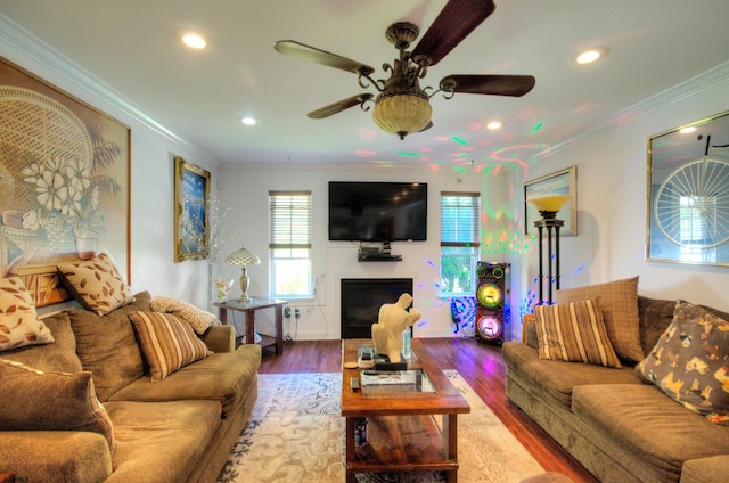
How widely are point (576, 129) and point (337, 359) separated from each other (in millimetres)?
3477

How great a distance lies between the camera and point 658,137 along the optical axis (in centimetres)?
247

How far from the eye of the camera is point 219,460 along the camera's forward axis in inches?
72.6

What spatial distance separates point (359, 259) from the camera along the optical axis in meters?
4.60

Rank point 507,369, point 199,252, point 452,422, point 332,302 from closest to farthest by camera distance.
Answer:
point 452,422 < point 507,369 < point 199,252 < point 332,302

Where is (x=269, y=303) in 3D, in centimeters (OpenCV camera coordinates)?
(-115, 75, 397)

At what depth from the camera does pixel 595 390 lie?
191 cm

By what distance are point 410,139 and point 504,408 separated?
2.64m

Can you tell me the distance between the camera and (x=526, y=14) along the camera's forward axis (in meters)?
1.57

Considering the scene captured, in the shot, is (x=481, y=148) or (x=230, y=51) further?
(x=481, y=148)

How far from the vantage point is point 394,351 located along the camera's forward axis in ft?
7.47

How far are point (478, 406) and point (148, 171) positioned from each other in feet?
11.4

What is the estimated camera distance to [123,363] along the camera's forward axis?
1976 millimetres

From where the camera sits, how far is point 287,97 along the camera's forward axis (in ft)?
8.10

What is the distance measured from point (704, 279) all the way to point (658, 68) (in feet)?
4.62

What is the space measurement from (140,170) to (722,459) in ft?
13.0

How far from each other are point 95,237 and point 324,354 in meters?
2.63

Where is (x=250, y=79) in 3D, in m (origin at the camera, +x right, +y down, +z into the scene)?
(-0.77, -1.09, 2.20)

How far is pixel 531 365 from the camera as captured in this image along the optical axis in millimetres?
2373

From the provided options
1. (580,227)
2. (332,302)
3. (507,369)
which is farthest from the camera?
(332,302)

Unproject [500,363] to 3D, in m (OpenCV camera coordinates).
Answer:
(1.54, 1.39, 3.72)

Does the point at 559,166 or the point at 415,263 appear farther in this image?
the point at 415,263

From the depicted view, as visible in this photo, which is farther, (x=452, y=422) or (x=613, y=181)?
(x=613, y=181)
